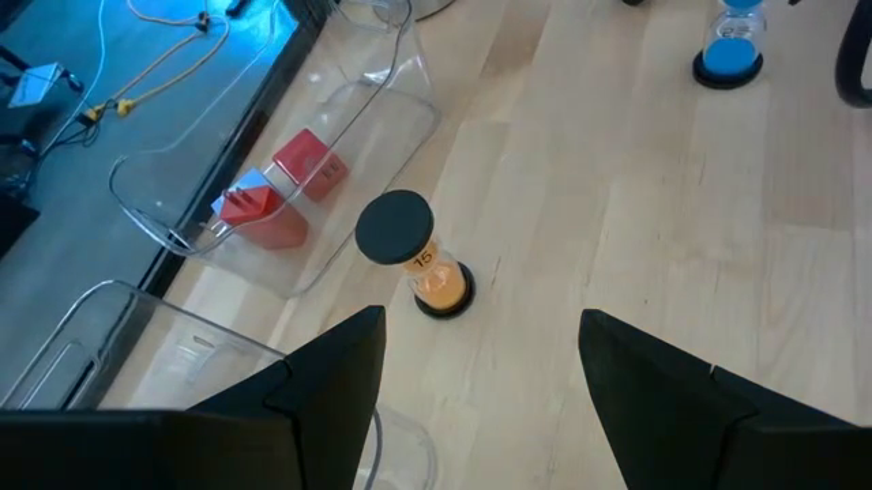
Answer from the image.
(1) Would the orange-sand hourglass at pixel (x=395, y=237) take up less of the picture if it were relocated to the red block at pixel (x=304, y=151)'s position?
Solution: yes
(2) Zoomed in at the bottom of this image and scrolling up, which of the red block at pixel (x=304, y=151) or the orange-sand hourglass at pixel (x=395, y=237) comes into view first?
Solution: the orange-sand hourglass
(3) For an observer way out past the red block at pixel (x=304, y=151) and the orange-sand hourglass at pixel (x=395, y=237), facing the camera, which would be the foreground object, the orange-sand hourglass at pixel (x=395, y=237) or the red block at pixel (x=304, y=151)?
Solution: the red block
